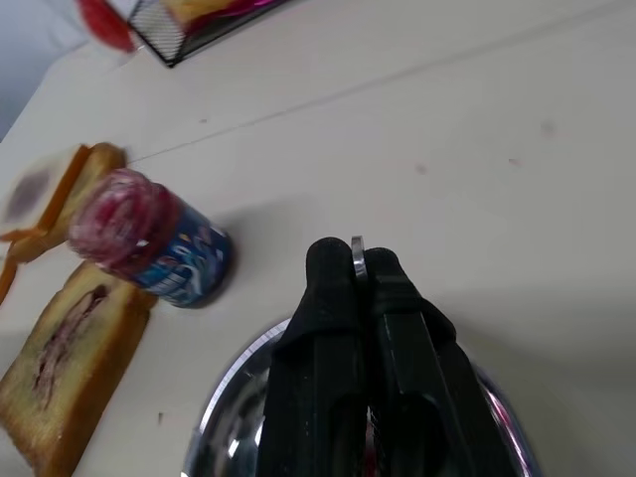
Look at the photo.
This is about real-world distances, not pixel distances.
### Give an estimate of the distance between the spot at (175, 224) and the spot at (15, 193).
around 37.9 centimeters

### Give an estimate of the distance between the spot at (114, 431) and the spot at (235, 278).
around 12.5 centimeters

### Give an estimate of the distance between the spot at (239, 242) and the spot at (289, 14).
around 28.3 centimeters

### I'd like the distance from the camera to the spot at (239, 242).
around 27.5 centimeters

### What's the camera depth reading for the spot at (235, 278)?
around 26.0 centimeters

